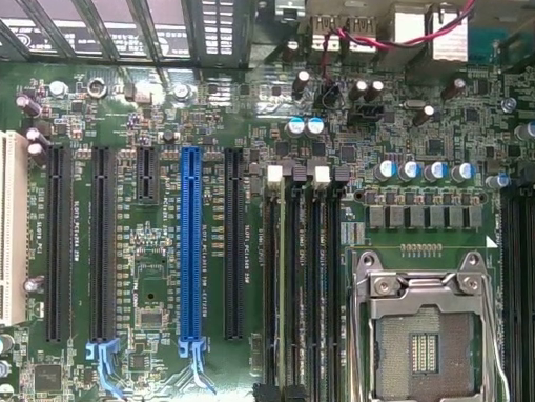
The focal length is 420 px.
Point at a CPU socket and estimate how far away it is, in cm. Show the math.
Pixel: (424, 355)
Endpoints: (348, 351), (498, 352)
Apparent span = √((498 - 348)² + (352 - 351)²) = 150 px
Actual span ≈ 8.0 cm
Distance = focal length × actual span / apparent span = 420 × 8.0 / 150 = 22.4 cm
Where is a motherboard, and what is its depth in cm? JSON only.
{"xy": [171, 240], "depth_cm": 20.3}
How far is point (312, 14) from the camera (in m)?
0.191
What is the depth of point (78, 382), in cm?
19.7
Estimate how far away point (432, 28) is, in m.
0.188
